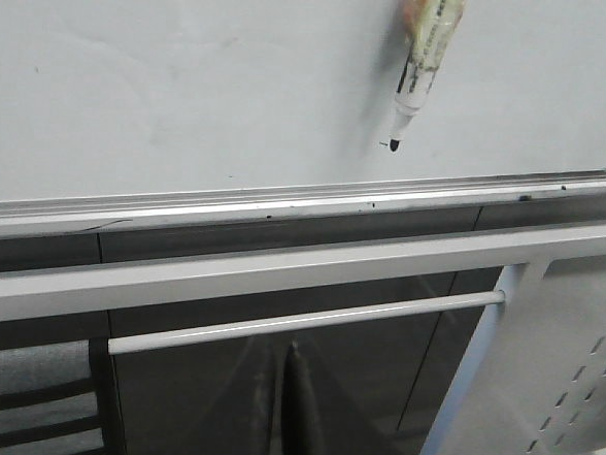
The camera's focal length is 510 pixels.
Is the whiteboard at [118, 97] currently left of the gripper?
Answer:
Yep
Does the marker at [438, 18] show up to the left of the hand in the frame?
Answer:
Nope
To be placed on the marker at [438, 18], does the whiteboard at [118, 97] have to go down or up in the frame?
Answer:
up
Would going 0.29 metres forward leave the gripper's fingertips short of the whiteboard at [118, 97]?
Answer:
Nope
